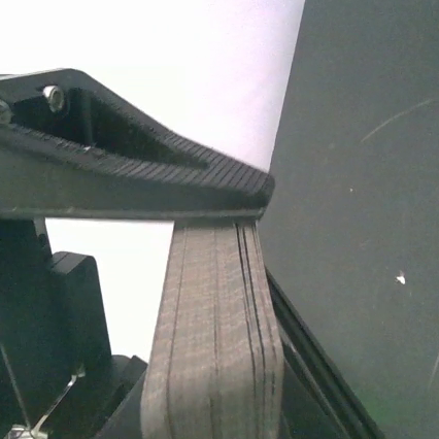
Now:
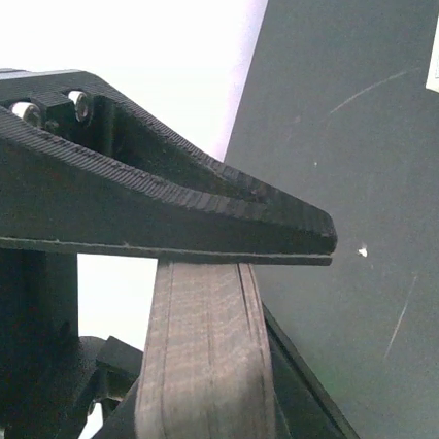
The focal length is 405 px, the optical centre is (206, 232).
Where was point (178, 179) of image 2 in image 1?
moved
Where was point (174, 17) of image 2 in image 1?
[210, 53]
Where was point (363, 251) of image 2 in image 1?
[401, 279]
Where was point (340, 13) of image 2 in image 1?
[367, 41]
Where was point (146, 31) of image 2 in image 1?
[185, 69]
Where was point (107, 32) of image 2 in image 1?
[149, 74]
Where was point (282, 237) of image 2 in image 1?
moved
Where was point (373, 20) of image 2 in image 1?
[398, 47]
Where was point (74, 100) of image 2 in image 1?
moved
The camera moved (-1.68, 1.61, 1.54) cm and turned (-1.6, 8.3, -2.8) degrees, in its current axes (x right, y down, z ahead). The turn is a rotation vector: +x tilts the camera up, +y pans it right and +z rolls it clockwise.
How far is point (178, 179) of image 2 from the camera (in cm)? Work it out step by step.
In image 1: it moved, so can't triangulate
Depth by eye: about 9.2 cm
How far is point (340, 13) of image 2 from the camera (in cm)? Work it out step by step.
In image 1: (367, 41)
Lens distortion: small
Without the rotation = (367, 41) rotated by (1.6, -8.3, 2.8) degrees = (313, 43)
Disparity in y = 43 - 13 = 30 px
Pixels from centre = 43 - 232 = -189 px
Depth = (focal length * move down - pixels from centre * move ahead) / disparity = (405 * 1.61 - (-189) * 1.54) / 30 = (652.05 - (-291.06)) / 30 = 943.11 / 30 = 31.4 cm
